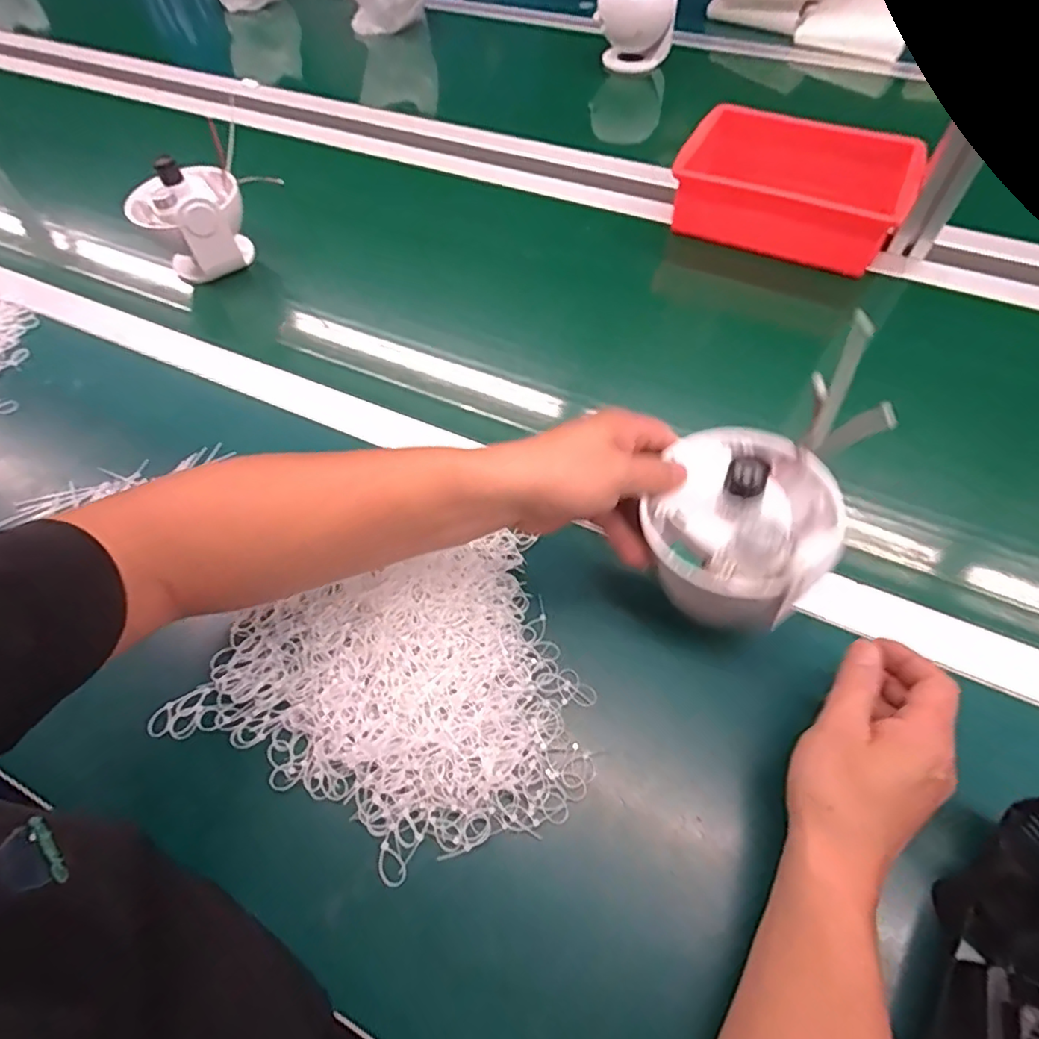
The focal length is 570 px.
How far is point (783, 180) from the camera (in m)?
0.62
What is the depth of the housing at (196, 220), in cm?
64.9
